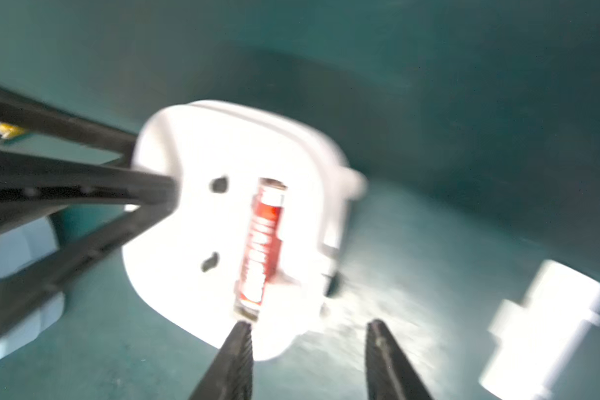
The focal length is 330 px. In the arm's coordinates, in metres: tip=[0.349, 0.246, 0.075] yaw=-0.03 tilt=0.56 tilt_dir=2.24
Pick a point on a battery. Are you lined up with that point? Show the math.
Battery: pixel (260, 254)
Going straight down, the gripper lands at: (350, 267)
Error right in the picture: about -0.025 m
Error up in the picture: about 0.015 m
Picture right, in the arm's axes = (cos(yaw), sin(yaw)) = (cos(-0.03), sin(-0.03)) = (1.000, -0.030)
Picture up, in the arm's axes = (-sin(yaw), cos(yaw)) = (0.030, 1.000)
Move = error right * picture right + error up * picture up = -0.025 * (1.000, -0.030) + 0.015 * (0.030, 1.000) = (-0.025, 0.016) m
Target = tip + move = (0.349, 0.246) + (-0.025, 0.016) = (0.324, 0.262) m
Distance to move = sqrt((-0.025)^2 + 0.016^2) = 0.030 m
Lined up (within 0.02 m)? 0.030 >= 0.02, so no
